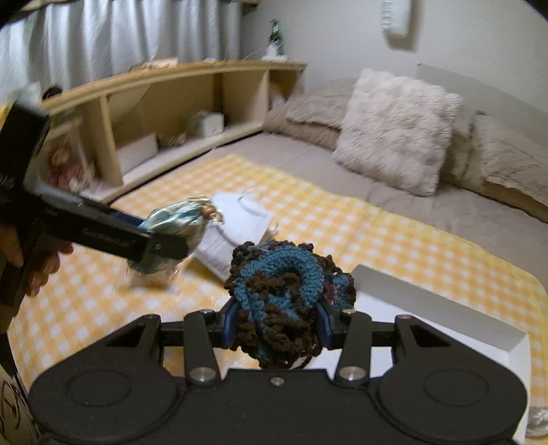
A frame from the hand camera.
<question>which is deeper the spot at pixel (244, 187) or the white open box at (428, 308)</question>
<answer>the spot at pixel (244, 187)</answer>
